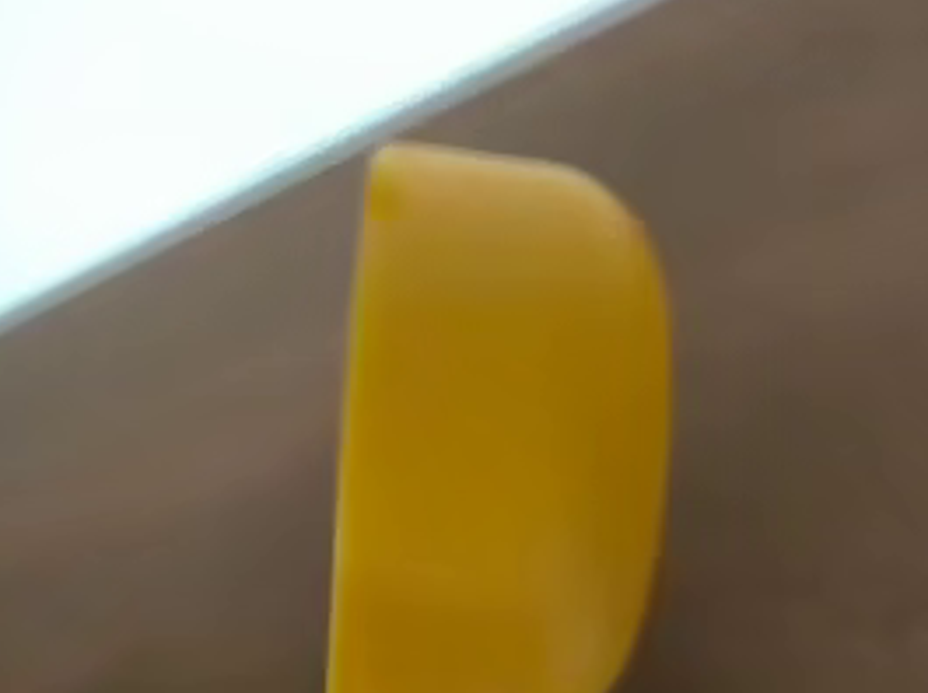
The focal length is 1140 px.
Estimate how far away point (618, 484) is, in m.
0.098
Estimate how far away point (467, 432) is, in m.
0.096
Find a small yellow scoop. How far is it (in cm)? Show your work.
Position in the image: (509, 309)
Edge pixels: (336, 520), (657, 545)
Apparent span = sqrt((657 - 336)^2 + (545 - 520)^2) = 322 px
Real span ≈ 2.9 cm
Distance from the camera = focal length * real span / apparent span = 1140 * 2.9 / 322 = 10.3 cm
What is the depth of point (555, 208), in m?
0.108
